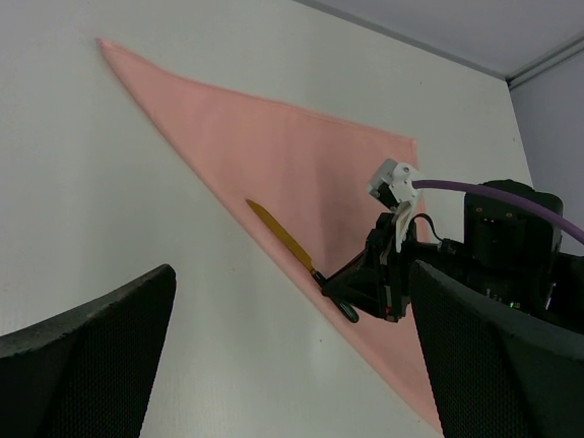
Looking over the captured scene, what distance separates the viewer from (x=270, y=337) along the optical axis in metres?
0.44

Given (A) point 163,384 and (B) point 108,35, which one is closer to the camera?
(A) point 163,384

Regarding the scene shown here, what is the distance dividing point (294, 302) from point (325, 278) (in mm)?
47

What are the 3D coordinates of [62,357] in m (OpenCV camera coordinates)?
(-0.044, 0.027, 0.076)

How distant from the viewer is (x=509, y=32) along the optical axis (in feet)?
2.45

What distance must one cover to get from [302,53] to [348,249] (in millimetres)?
292

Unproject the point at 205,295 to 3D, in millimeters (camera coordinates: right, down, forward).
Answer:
(-90, 80, 417)

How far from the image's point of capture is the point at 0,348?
0.218 feet

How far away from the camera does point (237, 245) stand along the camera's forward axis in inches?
17.71

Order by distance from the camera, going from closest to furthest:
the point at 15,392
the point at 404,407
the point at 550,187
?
the point at 15,392 → the point at 404,407 → the point at 550,187

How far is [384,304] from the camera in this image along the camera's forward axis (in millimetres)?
406

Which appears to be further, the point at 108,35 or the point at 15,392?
the point at 108,35

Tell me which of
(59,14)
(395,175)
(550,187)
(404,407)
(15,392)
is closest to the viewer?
(15,392)

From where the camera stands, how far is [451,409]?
0.357 ft

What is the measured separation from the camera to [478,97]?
801 millimetres

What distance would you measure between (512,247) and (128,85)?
408mm

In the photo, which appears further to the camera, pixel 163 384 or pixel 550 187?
pixel 550 187

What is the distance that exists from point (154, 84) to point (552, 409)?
0.47 metres

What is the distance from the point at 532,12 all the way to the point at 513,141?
0.801 ft

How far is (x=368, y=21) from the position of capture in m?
0.68

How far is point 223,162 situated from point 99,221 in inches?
5.97

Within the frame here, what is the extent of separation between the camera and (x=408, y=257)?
38.4 centimetres

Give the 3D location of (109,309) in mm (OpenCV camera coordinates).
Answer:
(-44, 22, 96)
